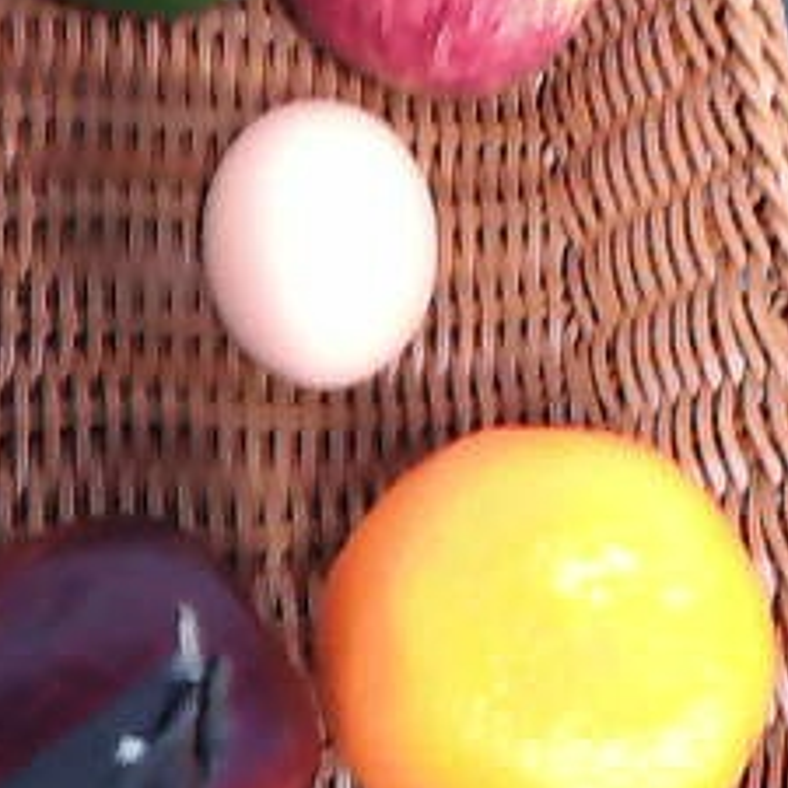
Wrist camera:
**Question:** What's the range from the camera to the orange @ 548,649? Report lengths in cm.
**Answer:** About 25.0 cm from the camera.

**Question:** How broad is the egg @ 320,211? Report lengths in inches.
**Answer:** It's about 1.7 in across.

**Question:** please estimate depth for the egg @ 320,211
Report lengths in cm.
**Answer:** The egg @ 320,211 sits about 28.7 cm away.

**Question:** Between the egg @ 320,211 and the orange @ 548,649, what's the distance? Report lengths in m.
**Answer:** Approximately 0.091 m.

